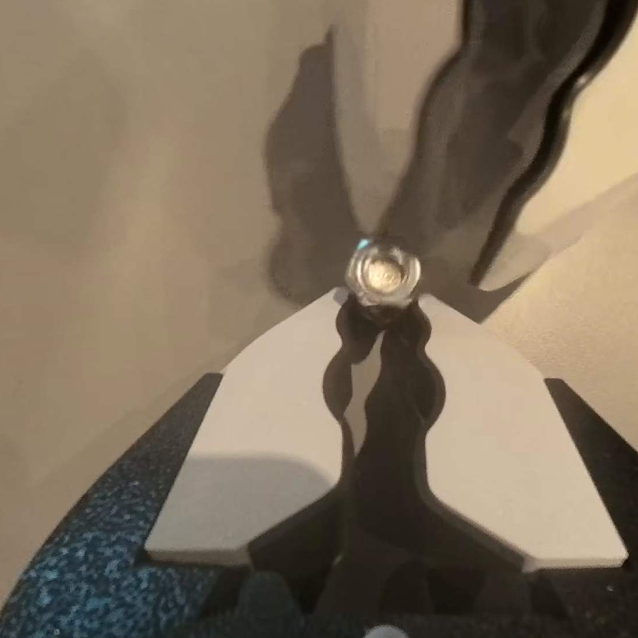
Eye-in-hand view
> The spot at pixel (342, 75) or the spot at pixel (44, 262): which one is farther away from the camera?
the spot at pixel (44, 262)
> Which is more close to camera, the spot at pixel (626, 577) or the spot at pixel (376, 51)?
the spot at pixel (626, 577)
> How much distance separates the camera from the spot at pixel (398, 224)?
5.9 in
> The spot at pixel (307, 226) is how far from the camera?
6.1 in
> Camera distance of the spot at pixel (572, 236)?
3.7 in
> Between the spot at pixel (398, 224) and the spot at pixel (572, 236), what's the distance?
2.5 in
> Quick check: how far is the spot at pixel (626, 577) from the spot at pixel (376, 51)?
3.7 in
